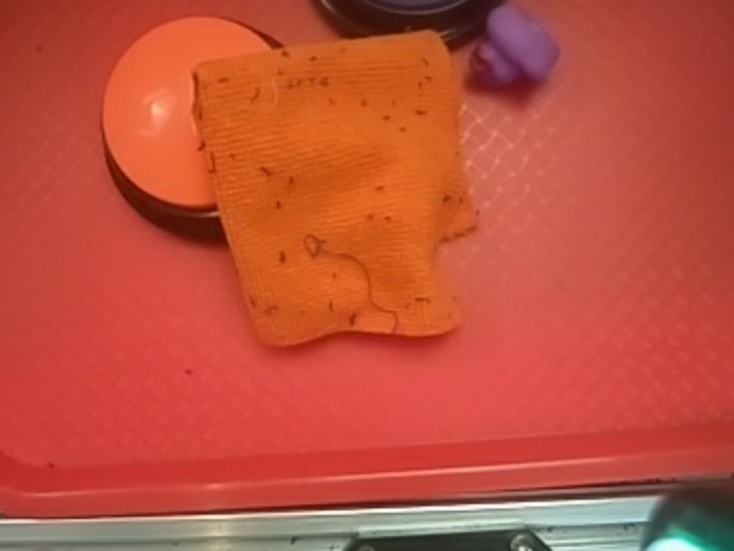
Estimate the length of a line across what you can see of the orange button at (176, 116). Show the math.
True size ≈ 7.8 cm
Endpoints: (145, 216), (207, 18)
Size in the image = √((207 − 145)² + (216 − 18)²) = 207 px
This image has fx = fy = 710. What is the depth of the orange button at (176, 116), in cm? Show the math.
Distance = focal length × true size ÷ size in the image = 710 × 7.8 ÷ 207 = 26.8 cm
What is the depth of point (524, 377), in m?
0.285
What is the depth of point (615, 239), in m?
0.289
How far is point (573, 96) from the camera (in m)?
0.291
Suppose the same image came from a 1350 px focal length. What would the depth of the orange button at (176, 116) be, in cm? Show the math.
Distance = focal length × true size ÷ size in the image = 1350 × 7.8 ÷ 207 = 50.9 cm
